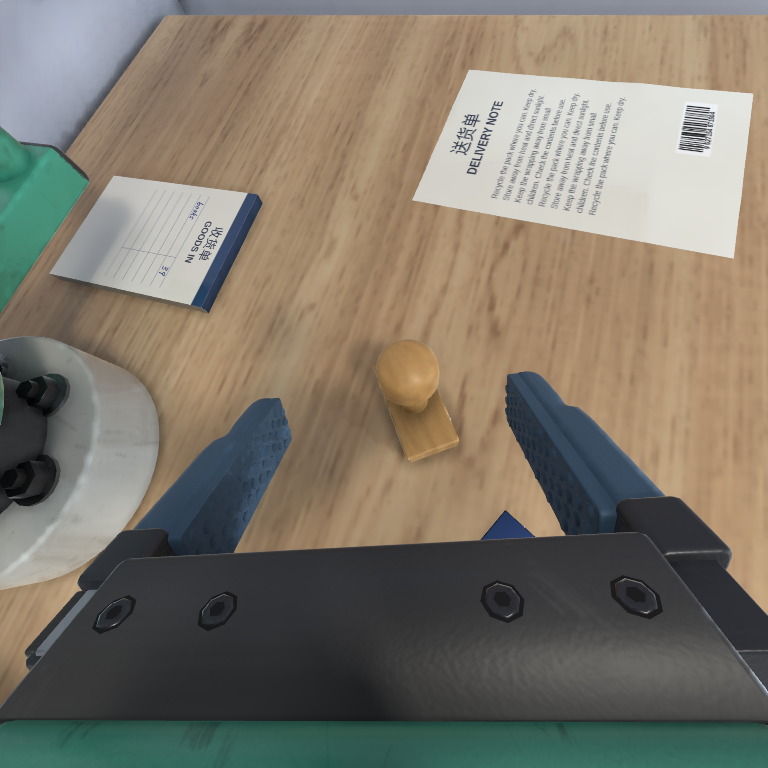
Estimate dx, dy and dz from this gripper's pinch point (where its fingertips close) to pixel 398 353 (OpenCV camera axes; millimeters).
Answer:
(3, -21, 21)

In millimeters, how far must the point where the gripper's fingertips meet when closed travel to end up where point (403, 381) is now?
21

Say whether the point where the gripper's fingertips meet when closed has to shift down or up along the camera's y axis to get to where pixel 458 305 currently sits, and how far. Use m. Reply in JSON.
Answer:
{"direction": "up", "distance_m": 0.061}

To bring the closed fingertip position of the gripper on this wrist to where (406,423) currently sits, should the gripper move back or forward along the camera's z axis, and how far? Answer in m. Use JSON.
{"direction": "forward", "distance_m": 0.068}

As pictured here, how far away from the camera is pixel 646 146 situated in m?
0.248

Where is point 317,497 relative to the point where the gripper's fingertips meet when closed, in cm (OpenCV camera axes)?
(-4.2, 5.8, 8.1)

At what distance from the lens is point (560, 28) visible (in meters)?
0.301

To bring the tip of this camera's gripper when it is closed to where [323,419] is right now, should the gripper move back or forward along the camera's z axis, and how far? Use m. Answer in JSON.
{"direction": "forward", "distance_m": 0.096}

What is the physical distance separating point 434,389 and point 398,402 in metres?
0.017

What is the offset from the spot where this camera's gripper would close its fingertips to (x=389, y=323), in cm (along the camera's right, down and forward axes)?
(0.1, -4.9, 11.1)

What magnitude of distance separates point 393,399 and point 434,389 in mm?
18

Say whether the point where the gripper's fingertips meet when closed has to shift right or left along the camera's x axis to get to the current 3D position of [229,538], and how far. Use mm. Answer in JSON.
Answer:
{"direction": "left", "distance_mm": 40}

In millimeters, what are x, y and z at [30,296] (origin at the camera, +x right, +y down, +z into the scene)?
(-293, -73, 286)

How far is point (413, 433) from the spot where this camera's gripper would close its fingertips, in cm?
7.0

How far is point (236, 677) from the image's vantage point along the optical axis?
37mm

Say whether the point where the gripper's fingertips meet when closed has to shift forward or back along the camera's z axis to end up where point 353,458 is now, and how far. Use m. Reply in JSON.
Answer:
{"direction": "forward", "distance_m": 0.085}

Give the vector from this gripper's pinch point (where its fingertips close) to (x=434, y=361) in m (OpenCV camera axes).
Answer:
(0.018, -0.018, 0.022)

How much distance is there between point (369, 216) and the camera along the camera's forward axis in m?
0.264

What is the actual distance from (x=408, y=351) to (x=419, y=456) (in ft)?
0.224

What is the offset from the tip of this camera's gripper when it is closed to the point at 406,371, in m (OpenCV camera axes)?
(0.006, -0.013, 0.018)
